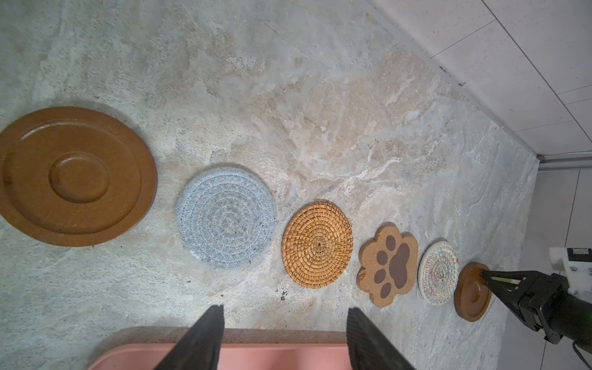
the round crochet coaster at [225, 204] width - 10 cm
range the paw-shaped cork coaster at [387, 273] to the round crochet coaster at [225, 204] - 26 cm
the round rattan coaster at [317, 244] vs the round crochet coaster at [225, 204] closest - The round crochet coaster
